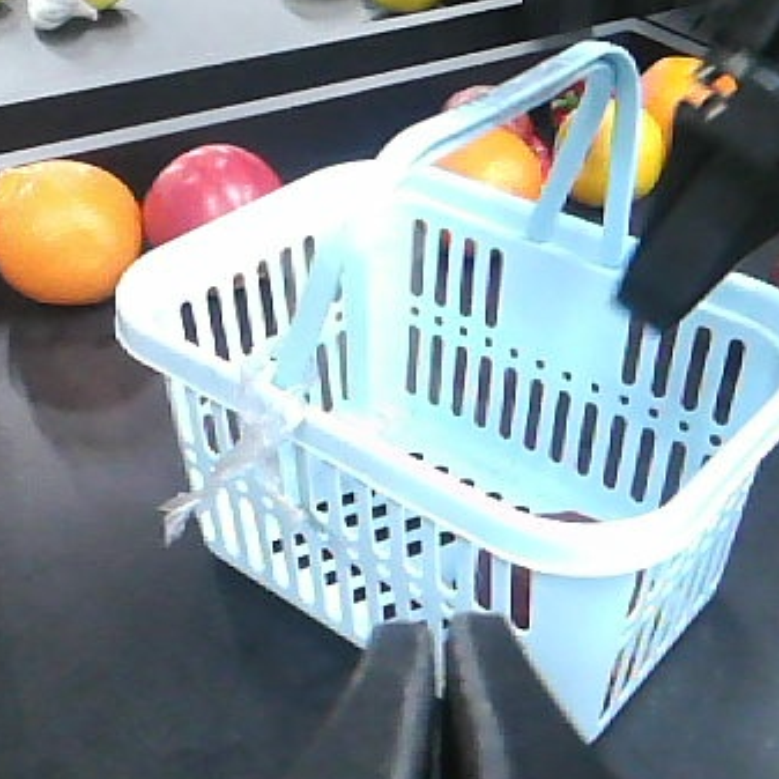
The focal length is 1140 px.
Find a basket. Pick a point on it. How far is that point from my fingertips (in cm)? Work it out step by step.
Where the fingertips would meet: at (441, 696), depth ≈ 12.0 cm
Basket: at (433, 428), depth ≈ 65.2 cm
Ahead = object depth - fingertip depth = 65.2 - 12.0 = 53.2 cm
Right of the fingertips ≈ -0.4 cm
Down from the fingertips ≈ -2.0 cm
Distance = √(ahead² + right² + down²) = √(53.2² + (-0.4)² + (-2.0)²) = 53.2 cm
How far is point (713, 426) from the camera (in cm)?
53.3
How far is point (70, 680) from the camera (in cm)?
51.4
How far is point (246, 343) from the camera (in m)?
0.593
